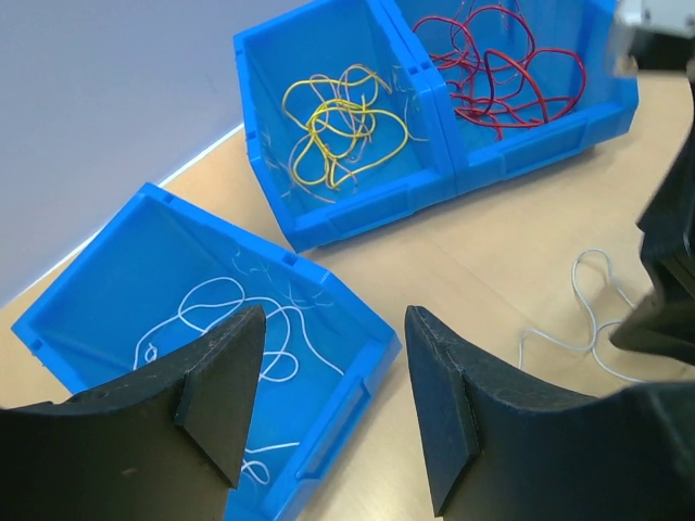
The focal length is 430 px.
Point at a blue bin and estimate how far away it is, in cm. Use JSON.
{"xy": [327, 37], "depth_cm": 45.4}
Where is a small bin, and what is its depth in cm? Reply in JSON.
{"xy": [576, 26], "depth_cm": 35.2}
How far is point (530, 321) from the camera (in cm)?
32.4
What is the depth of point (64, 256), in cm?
51.6
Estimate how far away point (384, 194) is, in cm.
35.7
